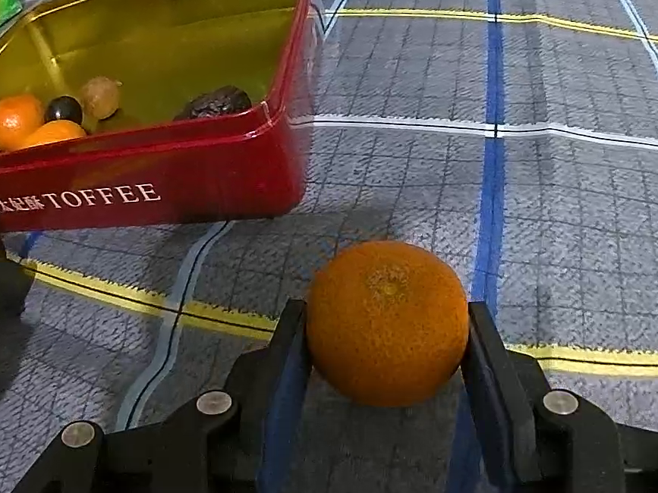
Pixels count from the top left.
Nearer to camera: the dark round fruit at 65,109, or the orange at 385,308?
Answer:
orange
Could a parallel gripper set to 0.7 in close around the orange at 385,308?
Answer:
No.
